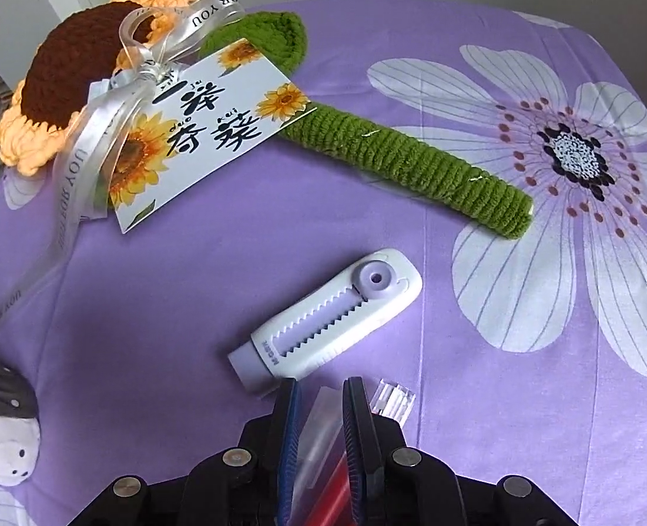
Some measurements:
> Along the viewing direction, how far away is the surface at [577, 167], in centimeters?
around 16.7 cm
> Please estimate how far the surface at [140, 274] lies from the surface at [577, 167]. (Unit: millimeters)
around 246 mm
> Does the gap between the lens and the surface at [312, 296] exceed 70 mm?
yes
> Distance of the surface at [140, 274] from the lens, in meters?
around 0.167 m
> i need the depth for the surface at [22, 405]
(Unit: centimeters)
around 12.9 cm
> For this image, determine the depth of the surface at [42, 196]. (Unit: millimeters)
around 217 mm
